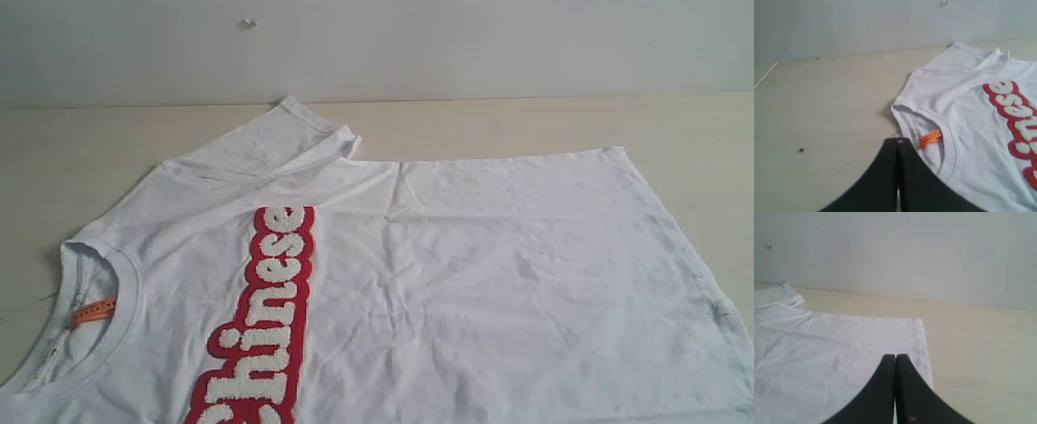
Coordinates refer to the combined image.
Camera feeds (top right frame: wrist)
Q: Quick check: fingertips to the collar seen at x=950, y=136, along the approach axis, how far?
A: 21.2 cm
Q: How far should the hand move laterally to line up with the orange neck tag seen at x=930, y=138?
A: Right by 5.7 cm
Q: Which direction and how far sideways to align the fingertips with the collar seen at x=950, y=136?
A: Right by 9.0 cm
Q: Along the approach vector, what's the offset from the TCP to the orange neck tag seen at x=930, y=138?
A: 20.6 cm
